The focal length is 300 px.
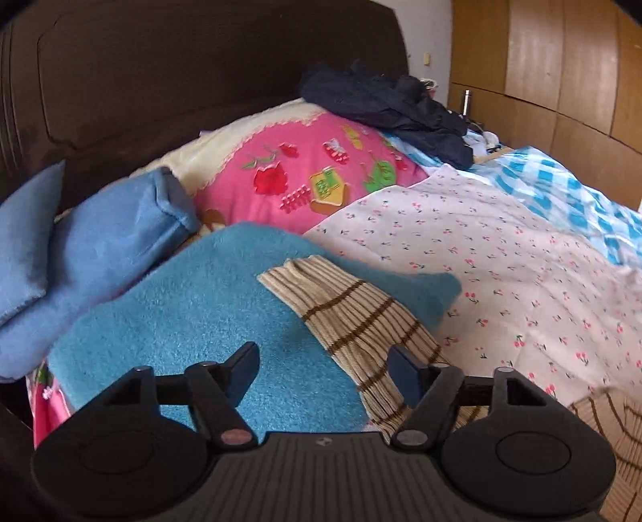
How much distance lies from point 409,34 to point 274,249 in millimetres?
1672

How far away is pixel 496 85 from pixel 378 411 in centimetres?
229.4

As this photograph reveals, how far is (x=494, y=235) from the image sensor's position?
16.14 inches

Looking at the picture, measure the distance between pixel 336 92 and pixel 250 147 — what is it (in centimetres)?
25.8

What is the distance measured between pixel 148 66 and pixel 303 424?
0.683 meters

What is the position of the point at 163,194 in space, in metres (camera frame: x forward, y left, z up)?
(0.249, 0.153, 0.080)

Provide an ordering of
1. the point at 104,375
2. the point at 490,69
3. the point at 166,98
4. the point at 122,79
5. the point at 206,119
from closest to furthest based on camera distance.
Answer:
the point at 104,375 → the point at 122,79 → the point at 166,98 → the point at 206,119 → the point at 490,69

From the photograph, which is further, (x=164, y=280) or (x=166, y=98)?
(x=166, y=98)

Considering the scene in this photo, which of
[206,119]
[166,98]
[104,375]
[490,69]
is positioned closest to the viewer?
[104,375]

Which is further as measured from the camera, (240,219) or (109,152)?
(109,152)

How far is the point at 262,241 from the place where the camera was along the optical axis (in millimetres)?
276

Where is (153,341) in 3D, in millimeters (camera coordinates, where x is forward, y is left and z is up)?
(187, 123, -46)

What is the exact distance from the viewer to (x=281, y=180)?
0.394m

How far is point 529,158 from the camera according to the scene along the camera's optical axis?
822mm

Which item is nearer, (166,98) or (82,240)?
(82,240)

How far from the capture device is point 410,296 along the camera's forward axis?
0.785ft

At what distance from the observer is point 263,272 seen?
241mm

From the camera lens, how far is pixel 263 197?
1.231 feet

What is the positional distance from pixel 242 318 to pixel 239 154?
1.009 feet

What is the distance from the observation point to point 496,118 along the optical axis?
5.420ft

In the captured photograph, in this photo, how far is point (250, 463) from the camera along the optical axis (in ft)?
0.166

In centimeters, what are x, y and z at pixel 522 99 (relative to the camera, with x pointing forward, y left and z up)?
(143.3, -136.8, 122.9)

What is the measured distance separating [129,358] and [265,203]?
259 millimetres
